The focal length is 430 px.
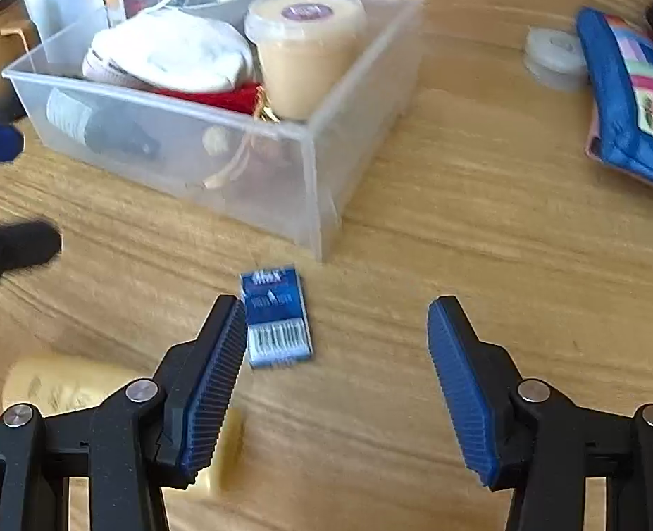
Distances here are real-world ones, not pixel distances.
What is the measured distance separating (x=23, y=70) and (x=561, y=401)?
35.6 centimetres

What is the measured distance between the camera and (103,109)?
203 mm

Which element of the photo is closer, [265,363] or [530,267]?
[265,363]

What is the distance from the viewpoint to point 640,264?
0.20 metres

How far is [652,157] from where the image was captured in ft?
0.61

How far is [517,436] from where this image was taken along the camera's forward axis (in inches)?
2.83

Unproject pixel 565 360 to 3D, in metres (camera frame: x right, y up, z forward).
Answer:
(0.108, -0.047, 0.175)

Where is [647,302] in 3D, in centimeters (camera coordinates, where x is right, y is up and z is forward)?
(16.9, -2.7, 18.6)

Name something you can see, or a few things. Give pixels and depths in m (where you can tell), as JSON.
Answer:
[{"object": "lidded cream cup", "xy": [306, 49], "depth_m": 0.202}, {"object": "small round tin", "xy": [552, 49], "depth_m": 0.294}, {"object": "clear plastic bin", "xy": [327, 183]}, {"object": "yellow tube", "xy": [73, 383], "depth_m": 0.149}, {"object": "small blue box", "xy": [275, 318], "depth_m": 0.189}]

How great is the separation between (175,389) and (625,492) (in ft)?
0.29

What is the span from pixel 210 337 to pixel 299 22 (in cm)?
17.7

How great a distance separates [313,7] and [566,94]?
0.740 ft

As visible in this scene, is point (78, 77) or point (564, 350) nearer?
point (564, 350)

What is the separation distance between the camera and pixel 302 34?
197 millimetres

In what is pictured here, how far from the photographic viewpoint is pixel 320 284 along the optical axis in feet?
0.68

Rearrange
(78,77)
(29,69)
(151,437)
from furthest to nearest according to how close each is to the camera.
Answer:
(78,77)
(29,69)
(151,437)

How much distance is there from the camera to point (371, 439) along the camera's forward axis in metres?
0.16

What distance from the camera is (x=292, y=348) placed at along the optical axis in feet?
0.59
